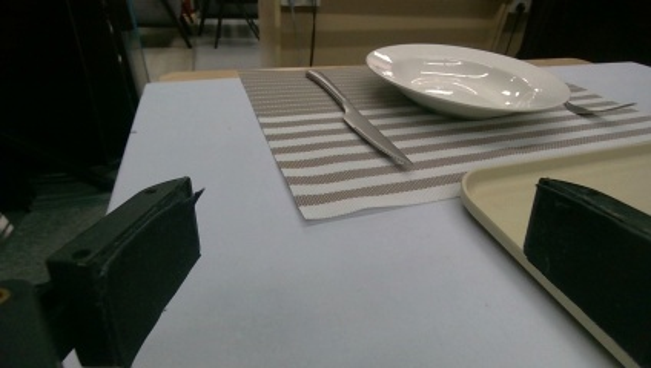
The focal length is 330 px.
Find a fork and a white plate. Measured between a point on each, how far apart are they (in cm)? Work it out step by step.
Fork: pixel (579, 111), depth ≈ 38.5 cm
White plate: pixel (473, 83), depth ≈ 41.5 cm
Offset in the image plane ≈ 11.8 cm
Depth offset = 41.5 - 38.5 = 3.0 cm
Distance = √(offset in the image plane² + depth offset²) = √(11.8² + 3.0²) = 12.2 cm
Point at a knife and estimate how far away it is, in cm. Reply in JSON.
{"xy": [358, 121], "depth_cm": 31.3}
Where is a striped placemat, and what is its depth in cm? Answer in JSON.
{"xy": [344, 180], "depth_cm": 24.2}
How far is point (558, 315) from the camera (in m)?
0.16
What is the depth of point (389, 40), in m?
1.59
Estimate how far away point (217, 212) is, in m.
0.21
